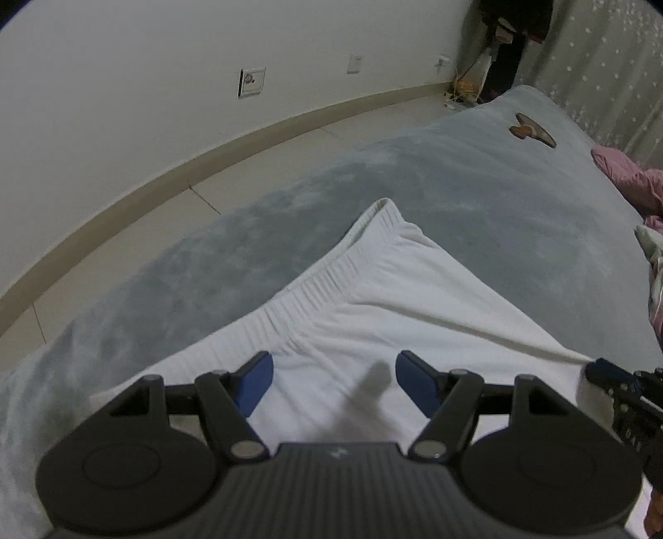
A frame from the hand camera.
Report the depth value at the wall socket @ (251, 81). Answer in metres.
0.755 m
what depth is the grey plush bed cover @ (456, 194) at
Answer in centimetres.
28.5 cm
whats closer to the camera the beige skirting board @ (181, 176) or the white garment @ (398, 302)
the white garment
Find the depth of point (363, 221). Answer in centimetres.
20.9 cm
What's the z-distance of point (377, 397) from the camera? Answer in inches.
6.4 in
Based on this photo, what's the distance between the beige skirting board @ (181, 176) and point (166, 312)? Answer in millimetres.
803 mm
